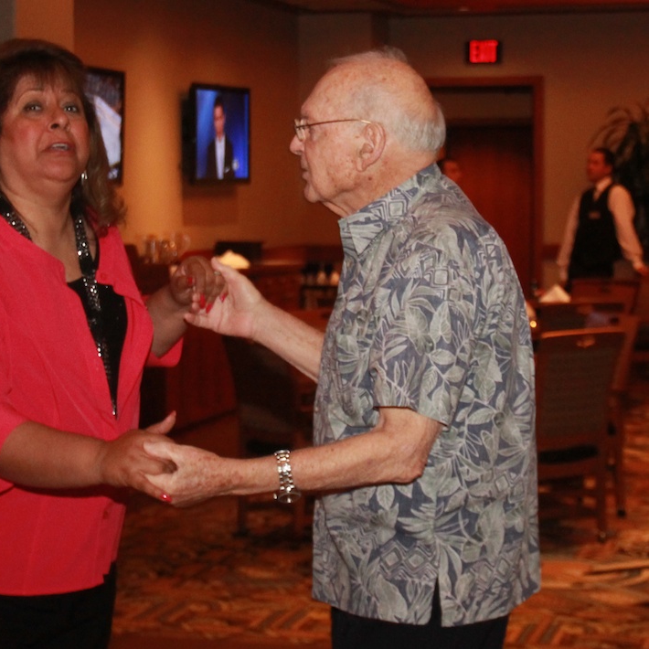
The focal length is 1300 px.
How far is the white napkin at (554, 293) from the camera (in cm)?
831.2
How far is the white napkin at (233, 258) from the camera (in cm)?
1013.3
